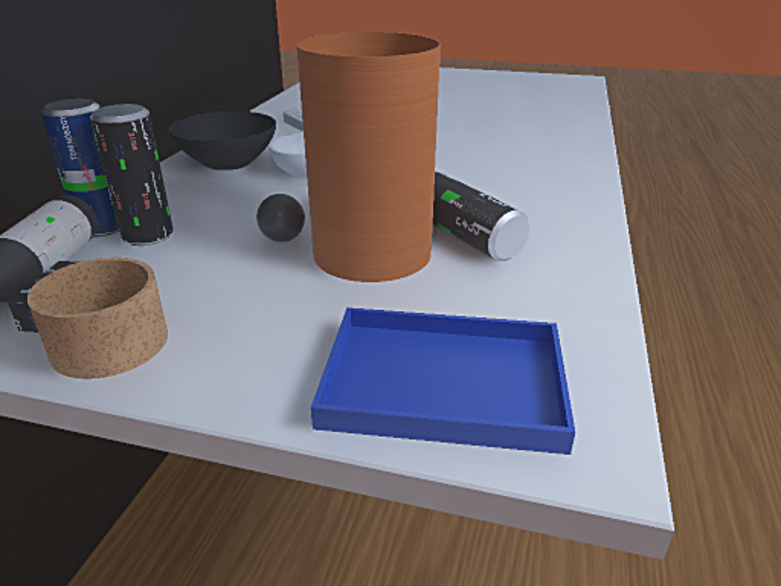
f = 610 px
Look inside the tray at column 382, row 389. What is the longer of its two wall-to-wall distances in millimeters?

159

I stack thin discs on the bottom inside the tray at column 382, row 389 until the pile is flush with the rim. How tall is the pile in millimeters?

16

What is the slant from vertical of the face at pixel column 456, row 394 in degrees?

90

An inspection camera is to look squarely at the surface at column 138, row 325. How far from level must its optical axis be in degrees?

0

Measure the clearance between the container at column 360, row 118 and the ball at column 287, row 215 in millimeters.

15

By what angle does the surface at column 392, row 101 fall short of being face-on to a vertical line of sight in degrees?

90

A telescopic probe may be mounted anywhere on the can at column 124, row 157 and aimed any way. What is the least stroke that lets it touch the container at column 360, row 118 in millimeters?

157

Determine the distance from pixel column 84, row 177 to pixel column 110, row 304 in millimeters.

176

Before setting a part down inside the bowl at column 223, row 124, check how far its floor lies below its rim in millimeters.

44

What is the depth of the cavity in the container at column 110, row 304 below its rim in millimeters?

51

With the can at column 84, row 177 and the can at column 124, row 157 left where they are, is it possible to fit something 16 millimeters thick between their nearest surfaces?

no

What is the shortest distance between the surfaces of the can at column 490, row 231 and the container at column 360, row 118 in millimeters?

16

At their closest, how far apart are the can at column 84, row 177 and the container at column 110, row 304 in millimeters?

162

